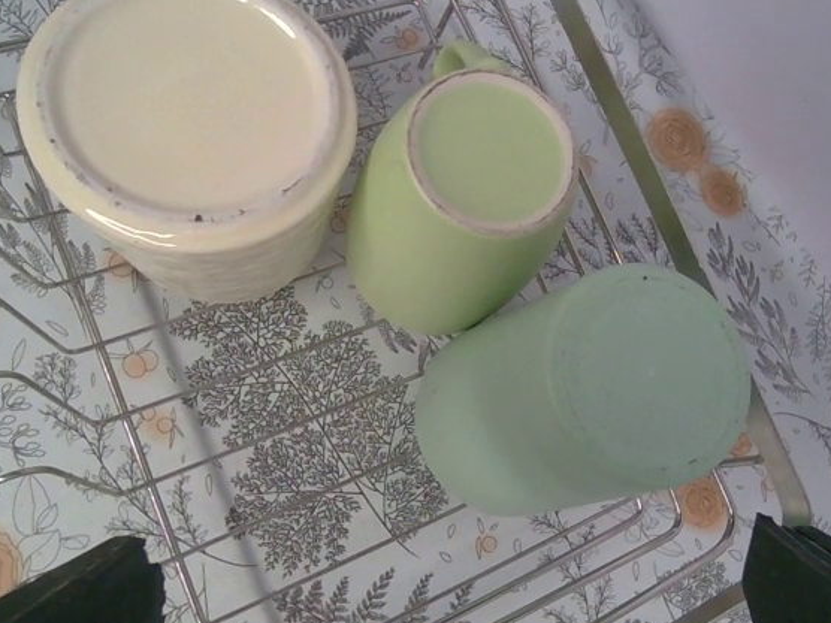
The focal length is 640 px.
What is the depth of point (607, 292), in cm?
17.0
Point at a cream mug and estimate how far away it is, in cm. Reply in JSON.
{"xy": [184, 91], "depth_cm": 20.1}
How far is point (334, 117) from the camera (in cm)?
20.9
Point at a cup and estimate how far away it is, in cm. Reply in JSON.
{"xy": [462, 200], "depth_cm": 19.6}
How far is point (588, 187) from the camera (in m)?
0.351
